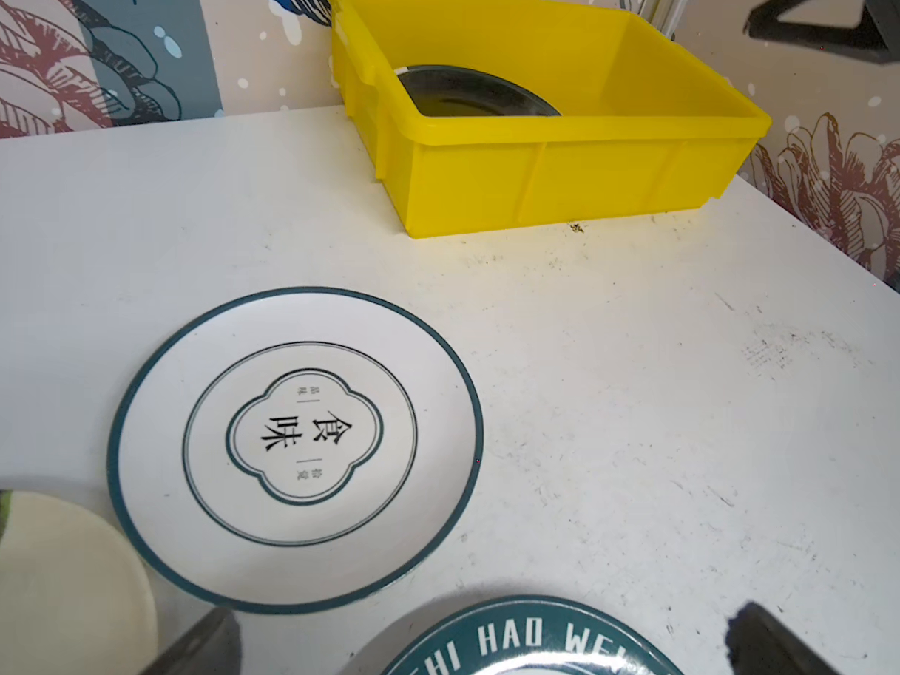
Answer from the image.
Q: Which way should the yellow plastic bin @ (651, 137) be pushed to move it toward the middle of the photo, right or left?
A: Left.
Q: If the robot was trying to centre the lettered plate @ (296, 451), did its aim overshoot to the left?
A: No.
